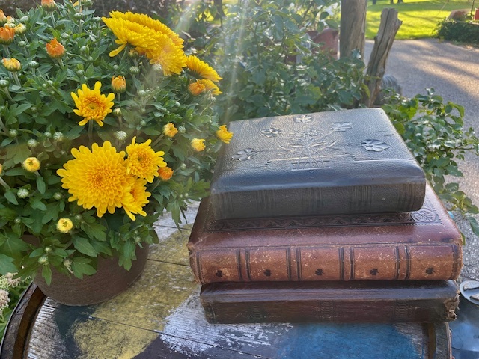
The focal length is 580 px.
what length is the dark green leather book at (316, 167)
Answer in a sentence. -> Tip to tip, the dark green leather book at (316, 167) measures about 22.0 cm.
How far does the camera sit from the terracotta flower pot? Answer in a sentence. -> The depth of the terracotta flower pot is 66.0 cm.
From the image, estimate how long the leather-bound book at (327, 247) really is. Answer in a sentence. -> The overall length of the leather-bound book at (327, 247) works out to 28.9 cm.
Where along the depth axis is the book spine at (326, 264), counting from the camera? Answer in a sentence. -> The scene depth at the book spine at (326, 264) is 61.5 cm.
Work out how long the book spine at (326, 264) is. Answer in a sentence. -> At full length, the book spine at (326, 264) measures close to 28.6 cm.
